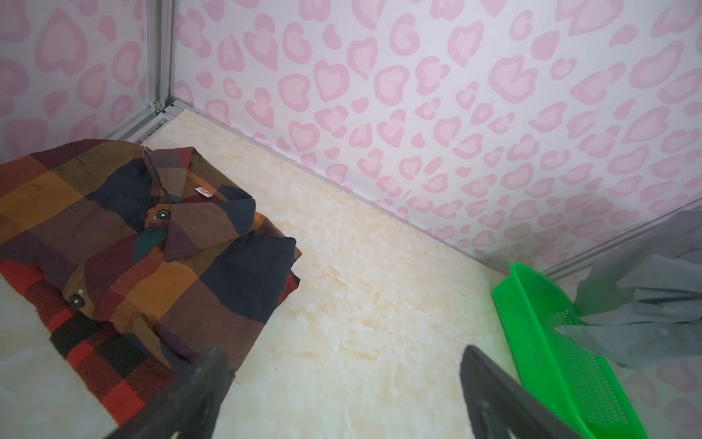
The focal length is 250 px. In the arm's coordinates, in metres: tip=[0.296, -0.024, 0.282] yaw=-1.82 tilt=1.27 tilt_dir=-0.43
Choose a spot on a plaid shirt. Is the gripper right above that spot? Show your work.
Plaid shirt: at (169, 261)
Spot straight below the gripper: (214, 431)
Gap right in the image ≈ -0.096 m
Gap up in the image ≈ 0.113 m
Image right, in the arm's axes = (cos(yaw), sin(yaw)) = (cos(-1.82), sin(-1.82)) = (-0.247, -0.969)
Image up, in the arm's axes = (-sin(yaw), cos(yaw)) = (0.969, -0.247)
Move = gap right × image right + gap up × image up = -0.096 × (-0.247, -0.969) + 0.113 × (0.969, -0.247) = (0.133, 0.065) m
New position = tip + move = (0.296, -0.024) + (0.133, 0.065) = (0.429, 0.041) m
Distance to move = √(0.133² + 0.065²) = 0.148 m
Lined up (within 0.02 m)? 0.148 ≥ 0.02, so no
